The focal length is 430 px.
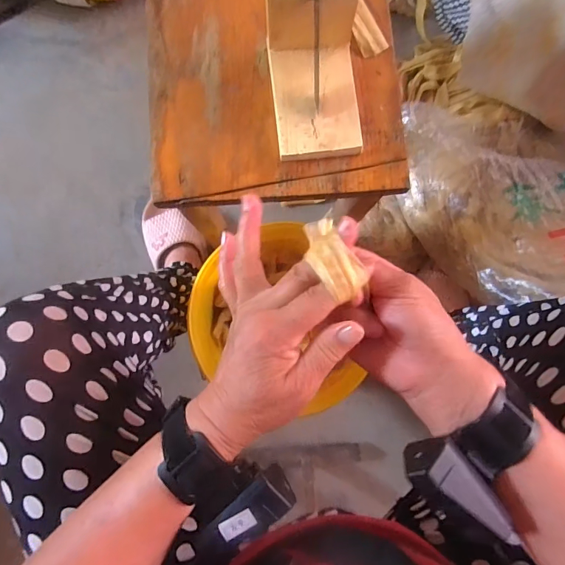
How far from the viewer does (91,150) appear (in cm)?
82.0

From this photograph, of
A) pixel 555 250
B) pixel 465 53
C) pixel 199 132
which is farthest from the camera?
pixel 465 53

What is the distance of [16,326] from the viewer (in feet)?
1.12

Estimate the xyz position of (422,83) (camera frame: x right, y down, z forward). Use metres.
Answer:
(0.280, -0.399, 0.827)

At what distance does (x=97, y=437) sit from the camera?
0.35 meters

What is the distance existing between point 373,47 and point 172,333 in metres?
0.42

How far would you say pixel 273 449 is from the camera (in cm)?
73.8

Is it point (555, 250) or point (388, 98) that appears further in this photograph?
point (555, 250)

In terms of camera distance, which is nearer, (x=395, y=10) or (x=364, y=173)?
(x=364, y=173)

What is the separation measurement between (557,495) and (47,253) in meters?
0.85

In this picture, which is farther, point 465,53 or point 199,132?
point 465,53

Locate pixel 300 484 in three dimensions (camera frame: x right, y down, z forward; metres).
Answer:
(0.030, 0.325, 0.709)

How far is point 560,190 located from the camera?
1.998 feet

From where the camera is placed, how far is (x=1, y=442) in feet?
1.10

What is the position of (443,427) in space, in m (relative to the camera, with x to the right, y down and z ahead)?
(0.108, 0.097, 0.291)

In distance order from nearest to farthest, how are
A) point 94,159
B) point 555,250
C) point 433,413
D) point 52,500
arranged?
point 433,413 → point 52,500 → point 555,250 → point 94,159

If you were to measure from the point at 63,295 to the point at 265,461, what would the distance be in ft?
1.54

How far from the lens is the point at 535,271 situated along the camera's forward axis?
0.63m

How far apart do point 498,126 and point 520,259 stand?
0.721 ft

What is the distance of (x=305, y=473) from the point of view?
28.67 inches

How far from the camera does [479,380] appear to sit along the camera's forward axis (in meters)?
0.28

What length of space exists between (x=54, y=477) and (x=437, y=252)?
0.63 meters

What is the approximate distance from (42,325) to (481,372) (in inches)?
13.07
